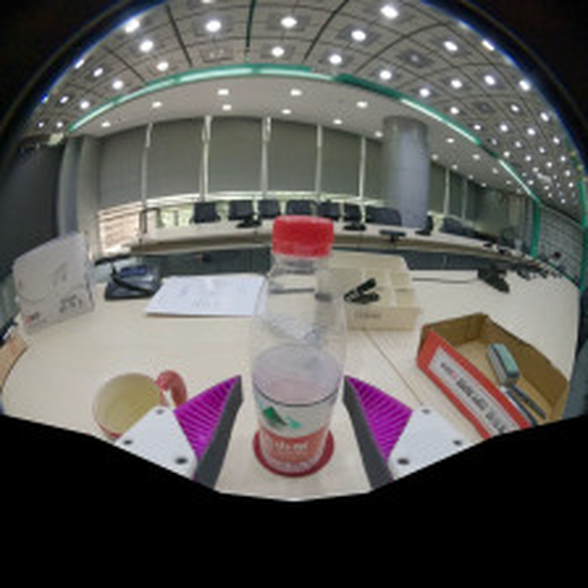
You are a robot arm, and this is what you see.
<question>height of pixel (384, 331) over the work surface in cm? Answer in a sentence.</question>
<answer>Relative to the work surface, the height of pixel (384, 331) is 0 cm.</answer>
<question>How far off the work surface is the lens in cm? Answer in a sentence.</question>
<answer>The lens's height over the work surface is 24 cm.</answer>
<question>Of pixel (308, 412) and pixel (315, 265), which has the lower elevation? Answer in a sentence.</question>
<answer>The one that's lower is pixel (308, 412).</answer>
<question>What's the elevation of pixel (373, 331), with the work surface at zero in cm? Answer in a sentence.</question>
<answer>Pixel (373, 331) is 0 cm above the work surface.</answer>
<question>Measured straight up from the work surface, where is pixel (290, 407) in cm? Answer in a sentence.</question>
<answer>Pixel (290, 407) is 12 cm above the work surface.</answer>
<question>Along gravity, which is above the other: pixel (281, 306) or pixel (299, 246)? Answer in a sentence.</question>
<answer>The one that's higher is pixel (299, 246).</answer>
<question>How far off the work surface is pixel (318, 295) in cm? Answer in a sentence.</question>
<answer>Relative to the work surface, the height of pixel (318, 295) is 19 cm.</answer>
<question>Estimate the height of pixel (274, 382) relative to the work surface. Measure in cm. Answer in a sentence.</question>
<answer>Pixel (274, 382) is 14 cm above the work surface.</answer>
